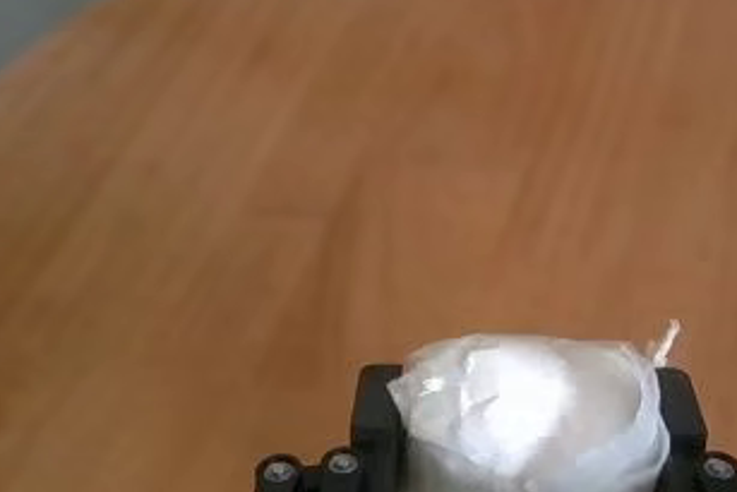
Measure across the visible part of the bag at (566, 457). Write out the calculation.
Real span ≈ 3.9 cm
Edge pixels: (409, 464), (668, 454)
Apparent span = √((668 − 409)² + (464 − 454)²) = 259 px
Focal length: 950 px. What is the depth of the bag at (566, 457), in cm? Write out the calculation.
Distance from the camera = focal length × real span / apparent span = 950 × 3.9 / 259 = 14.3 cm
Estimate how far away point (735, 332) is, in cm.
29.7
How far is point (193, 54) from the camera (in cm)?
50.2
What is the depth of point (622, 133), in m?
0.370
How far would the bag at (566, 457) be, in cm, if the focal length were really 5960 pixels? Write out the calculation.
Distance from the camera = focal length × real span / apparent span = 5960 × 3.9 / 259 = 89.7 cm
